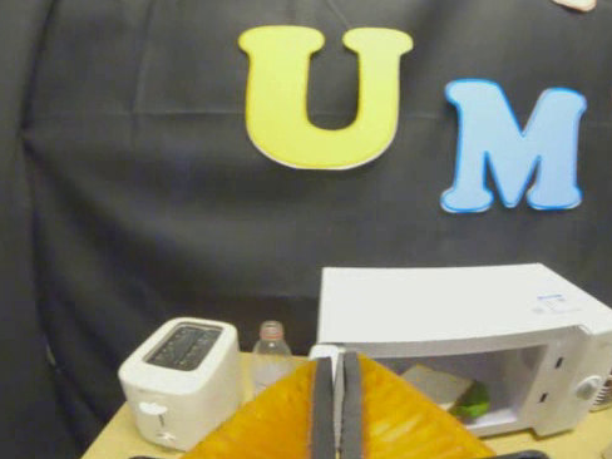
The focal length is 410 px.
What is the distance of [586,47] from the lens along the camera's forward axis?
0.731 metres

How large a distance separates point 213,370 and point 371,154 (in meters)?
0.536

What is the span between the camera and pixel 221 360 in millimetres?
574

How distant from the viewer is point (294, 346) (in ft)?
2.818

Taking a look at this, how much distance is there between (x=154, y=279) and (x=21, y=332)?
38.5 cm

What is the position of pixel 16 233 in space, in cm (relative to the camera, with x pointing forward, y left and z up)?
(72.8, 64.5, -3.8)

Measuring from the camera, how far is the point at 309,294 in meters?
0.830

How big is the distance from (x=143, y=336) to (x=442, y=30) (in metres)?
1.052

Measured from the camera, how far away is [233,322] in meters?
0.842

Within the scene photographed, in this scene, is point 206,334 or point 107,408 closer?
point 206,334

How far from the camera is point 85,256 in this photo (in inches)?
31.86

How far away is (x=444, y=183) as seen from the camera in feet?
2.626

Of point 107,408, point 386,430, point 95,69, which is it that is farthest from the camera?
point 107,408

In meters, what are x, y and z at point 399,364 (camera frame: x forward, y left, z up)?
(0.654, -0.157, -0.272)

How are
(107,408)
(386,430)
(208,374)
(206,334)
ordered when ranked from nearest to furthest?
(386,430) < (208,374) < (206,334) < (107,408)

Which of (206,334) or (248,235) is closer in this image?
(206,334)

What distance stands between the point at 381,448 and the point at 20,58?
3.273ft

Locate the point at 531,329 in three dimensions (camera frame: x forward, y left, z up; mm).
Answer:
(449, -286, -158)

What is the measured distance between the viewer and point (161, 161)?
2.512 feet

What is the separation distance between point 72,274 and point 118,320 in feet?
0.532

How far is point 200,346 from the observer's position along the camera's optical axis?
0.588 meters

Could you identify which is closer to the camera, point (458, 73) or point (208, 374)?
point (208, 374)

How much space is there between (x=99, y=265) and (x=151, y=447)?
0.470 metres
